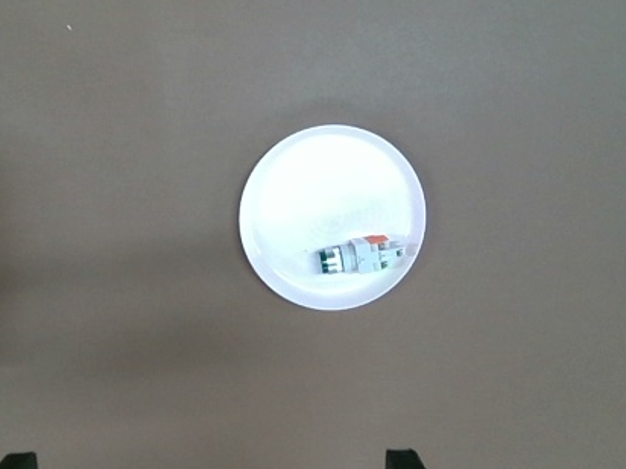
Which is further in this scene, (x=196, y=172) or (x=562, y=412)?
(x=562, y=412)

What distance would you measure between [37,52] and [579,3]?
531mm

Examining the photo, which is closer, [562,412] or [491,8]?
[491,8]

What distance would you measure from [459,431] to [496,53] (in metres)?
0.40

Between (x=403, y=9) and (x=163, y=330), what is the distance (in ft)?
1.32

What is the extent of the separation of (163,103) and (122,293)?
7.88 inches

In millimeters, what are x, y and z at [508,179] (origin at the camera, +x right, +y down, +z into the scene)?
(195, -55, 616)

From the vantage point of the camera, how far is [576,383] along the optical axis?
0.65 m

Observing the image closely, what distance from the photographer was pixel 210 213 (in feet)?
1.95

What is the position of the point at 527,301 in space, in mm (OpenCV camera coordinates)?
(222, 70, 636)

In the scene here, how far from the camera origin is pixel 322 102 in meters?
0.59

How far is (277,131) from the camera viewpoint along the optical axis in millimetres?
590

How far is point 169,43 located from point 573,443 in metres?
0.60

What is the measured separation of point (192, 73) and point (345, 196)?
19.6cm

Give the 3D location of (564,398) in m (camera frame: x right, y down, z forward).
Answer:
(0.268, 0.177, 0.654)

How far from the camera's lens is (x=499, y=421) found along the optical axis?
652mm

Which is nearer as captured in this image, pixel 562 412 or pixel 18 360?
pixel 18 360

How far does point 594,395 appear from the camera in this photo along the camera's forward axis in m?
0.66

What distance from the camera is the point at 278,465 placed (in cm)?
63.9

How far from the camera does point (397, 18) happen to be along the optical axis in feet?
1.92

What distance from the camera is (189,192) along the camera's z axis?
0.59 m
